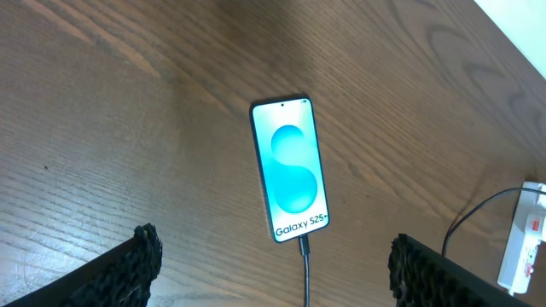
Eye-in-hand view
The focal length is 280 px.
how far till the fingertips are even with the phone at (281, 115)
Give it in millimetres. Around 221 millimetres forward.
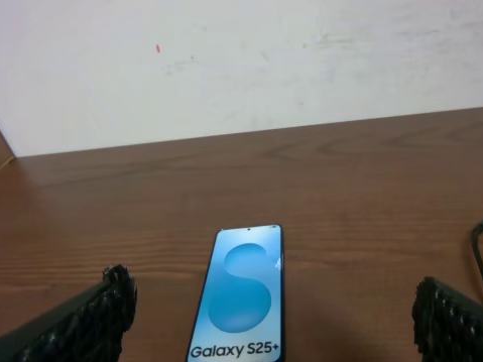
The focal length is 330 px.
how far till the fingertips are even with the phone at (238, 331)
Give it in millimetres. Around 109 millimetres forward.
